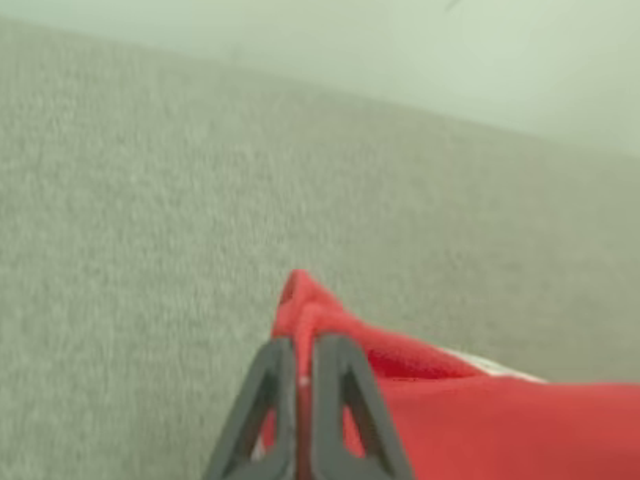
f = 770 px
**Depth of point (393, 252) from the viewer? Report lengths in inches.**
It's roughly 9.7 inches from the lens.

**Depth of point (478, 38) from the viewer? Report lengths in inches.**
It's roughly 20.2 inches from the lens.

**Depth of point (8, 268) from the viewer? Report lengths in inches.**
It's roughly 7.3 inches from the lens.

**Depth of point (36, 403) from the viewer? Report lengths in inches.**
It's roughly 6.2 inches from the lens.

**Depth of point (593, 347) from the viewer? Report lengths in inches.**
It's roughly 9.6 inches from the lens.

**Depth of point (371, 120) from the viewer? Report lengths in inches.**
It's roughly 12.9 inches from the lens.

